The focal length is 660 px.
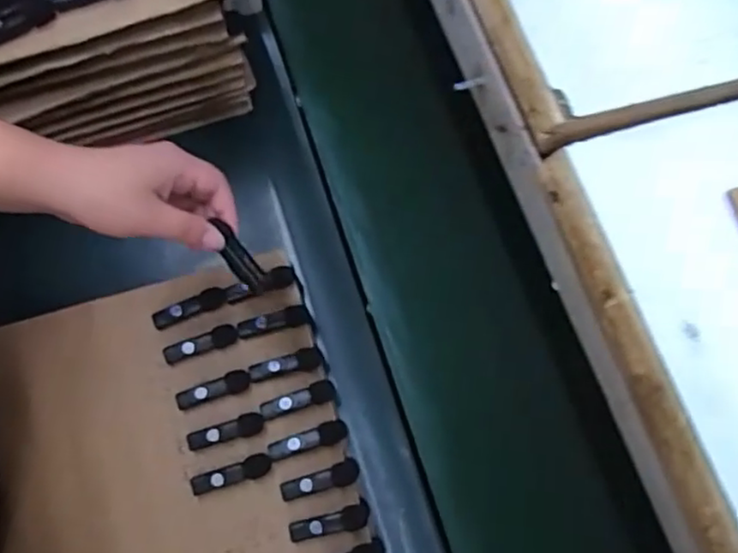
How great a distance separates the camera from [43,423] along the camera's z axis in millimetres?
562

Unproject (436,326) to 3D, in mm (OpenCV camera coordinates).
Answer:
(65, 48, 630)

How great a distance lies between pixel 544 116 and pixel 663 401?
0.279 feet

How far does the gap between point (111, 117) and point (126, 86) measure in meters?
0.044

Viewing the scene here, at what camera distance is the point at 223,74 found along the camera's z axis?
618 mm

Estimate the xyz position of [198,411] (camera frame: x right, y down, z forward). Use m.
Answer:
(-0.149, 0.118, 0.572)

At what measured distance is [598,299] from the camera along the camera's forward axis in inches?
7.20

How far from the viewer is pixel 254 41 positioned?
707 millimetres

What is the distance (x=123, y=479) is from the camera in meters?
0.551

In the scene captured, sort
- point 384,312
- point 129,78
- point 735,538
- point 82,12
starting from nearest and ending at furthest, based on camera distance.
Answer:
point 735,538, point 82,12, point 129,78, point 384,312

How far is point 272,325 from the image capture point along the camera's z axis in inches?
23.21

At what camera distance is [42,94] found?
56.5 centimetres

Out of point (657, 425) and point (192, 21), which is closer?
point (657, 425)

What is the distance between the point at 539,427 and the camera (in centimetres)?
57.6

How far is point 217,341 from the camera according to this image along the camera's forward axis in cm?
58.4

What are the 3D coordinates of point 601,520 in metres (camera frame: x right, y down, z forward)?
(0.191, 0.201, 0.541)

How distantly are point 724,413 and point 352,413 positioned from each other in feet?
1.549

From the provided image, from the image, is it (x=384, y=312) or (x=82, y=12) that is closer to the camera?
(x=82, y=12)

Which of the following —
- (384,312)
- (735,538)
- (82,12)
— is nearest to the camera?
(735,538)

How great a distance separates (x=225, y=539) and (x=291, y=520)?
0.056 metres

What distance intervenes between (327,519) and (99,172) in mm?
321

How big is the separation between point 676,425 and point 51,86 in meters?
0.563

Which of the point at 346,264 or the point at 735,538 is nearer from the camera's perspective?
the point at 735,538
